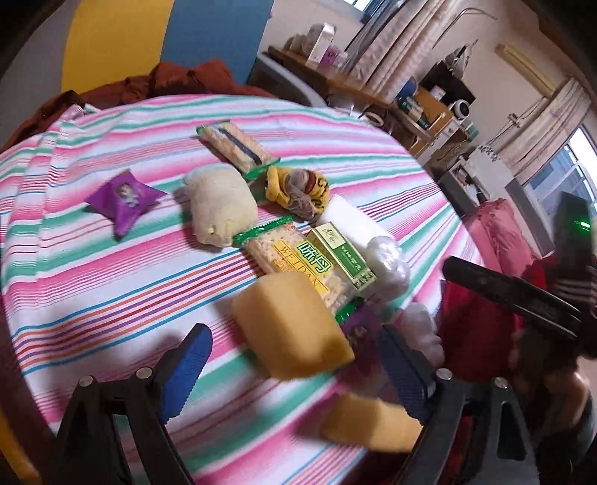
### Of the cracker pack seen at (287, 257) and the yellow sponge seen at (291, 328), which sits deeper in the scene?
The cracker pack is farther.

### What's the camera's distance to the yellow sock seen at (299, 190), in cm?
21 cm, roughly.

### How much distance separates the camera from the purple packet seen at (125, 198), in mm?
Roughly 140 mm.

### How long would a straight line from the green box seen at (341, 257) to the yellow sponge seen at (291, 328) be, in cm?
Approximately 9 cm.

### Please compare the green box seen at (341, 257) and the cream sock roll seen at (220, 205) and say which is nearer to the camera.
The cream sock roll is nearer the lens.

